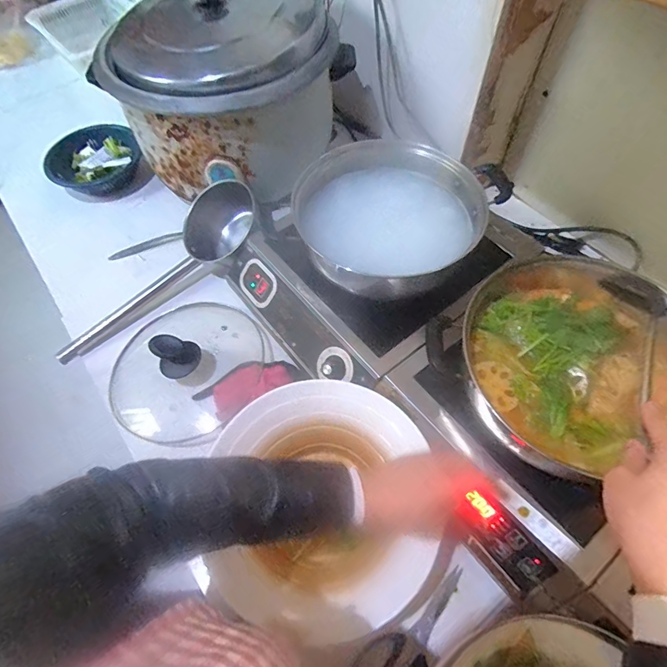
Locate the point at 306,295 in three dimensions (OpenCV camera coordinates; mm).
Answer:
(-43, -61, 675)

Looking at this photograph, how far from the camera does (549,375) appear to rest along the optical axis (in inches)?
20.79

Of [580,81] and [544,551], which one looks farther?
[580,81]

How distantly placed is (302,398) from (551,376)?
328 mm

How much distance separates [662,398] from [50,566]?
662 millimetres

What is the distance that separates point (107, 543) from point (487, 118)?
0.86m

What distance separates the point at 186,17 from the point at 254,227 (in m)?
0.50

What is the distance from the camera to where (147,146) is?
802 millimetres

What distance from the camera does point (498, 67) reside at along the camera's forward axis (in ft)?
2.31

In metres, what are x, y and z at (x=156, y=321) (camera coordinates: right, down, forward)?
(-0.330, -0.023, 0.777)

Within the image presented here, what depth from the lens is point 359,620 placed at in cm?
46.3

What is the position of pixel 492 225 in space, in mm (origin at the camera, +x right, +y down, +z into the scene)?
(244, -166, 639)

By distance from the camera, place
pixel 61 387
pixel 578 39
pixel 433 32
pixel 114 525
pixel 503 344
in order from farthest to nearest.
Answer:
pixel 61 387, pixel 433 32, pixel 578 39, pixel 503 344, pixel 114 525

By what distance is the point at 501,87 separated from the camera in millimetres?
737

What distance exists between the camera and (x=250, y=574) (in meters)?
0.50

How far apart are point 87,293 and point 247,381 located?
31.25 inches

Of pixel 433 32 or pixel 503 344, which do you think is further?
pixel 433 32

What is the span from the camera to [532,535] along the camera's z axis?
0.49 metres

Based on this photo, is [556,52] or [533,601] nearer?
[533,601]

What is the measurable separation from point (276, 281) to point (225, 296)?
0.15m

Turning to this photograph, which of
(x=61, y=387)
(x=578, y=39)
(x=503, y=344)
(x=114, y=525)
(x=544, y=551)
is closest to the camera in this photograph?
(x=114, y=525)

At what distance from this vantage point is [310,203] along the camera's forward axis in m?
0.69

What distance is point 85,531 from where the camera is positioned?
339mm
